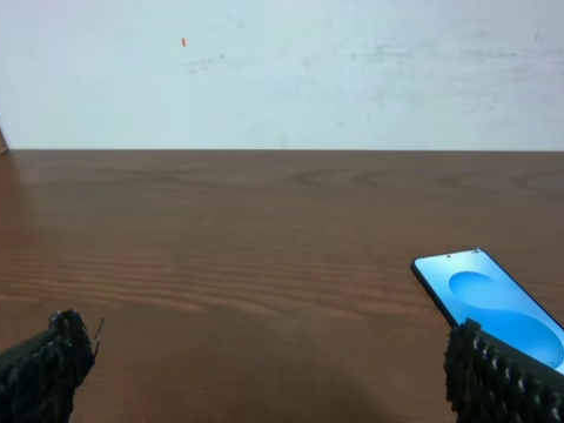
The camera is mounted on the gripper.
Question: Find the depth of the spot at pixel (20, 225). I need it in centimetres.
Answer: 44.0 centimeters

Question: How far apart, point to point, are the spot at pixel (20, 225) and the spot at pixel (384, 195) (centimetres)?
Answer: 44.3 centimeters

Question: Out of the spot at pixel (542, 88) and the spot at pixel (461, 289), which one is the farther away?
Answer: The spot at pixel (542, 88)

